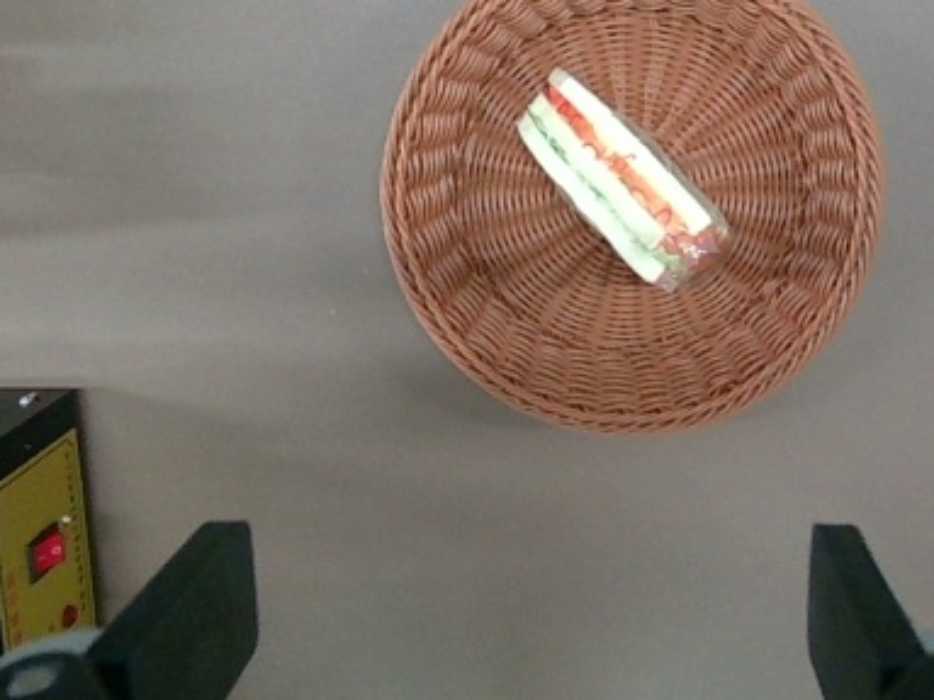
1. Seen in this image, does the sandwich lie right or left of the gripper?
right
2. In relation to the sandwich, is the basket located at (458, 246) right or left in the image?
left
